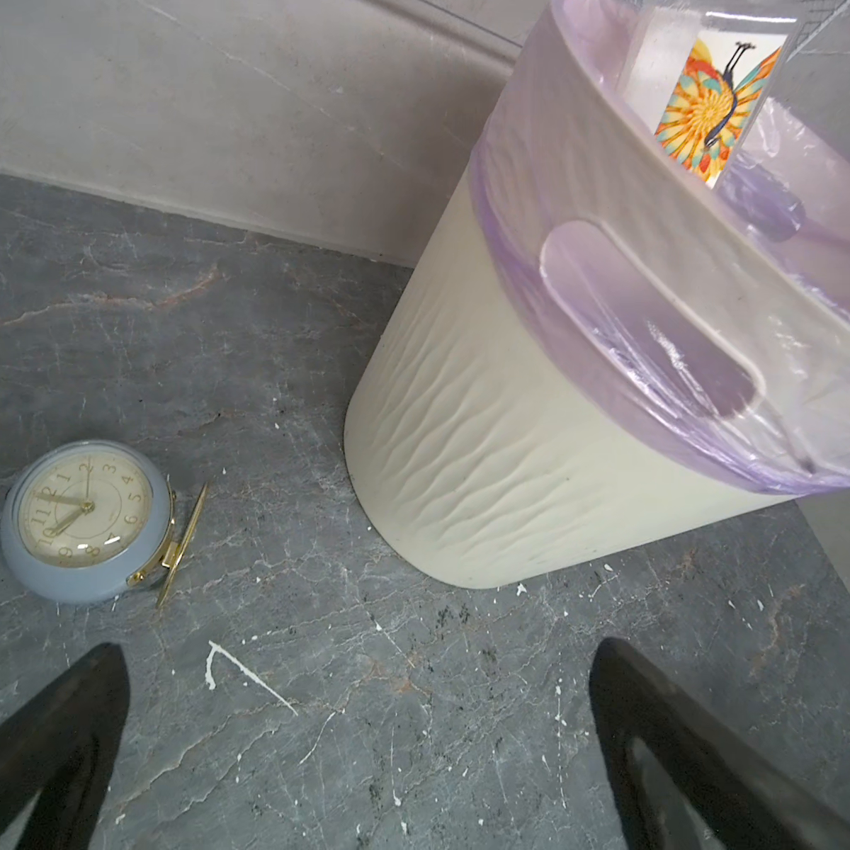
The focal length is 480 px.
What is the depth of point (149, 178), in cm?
46.9
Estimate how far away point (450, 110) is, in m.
0.458
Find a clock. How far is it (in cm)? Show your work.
Location: (86, 526)
Opposite edges: (9, 491), (180, 559)
Apparent size = √((180 - 9)² + (559 - 491)²) = 184 px
Physical size ≈ 10.5 cm
Depth = focal length · physical size / apparent size = 480 · 10.5 / 184 = 27.4 cm
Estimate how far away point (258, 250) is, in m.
0.491
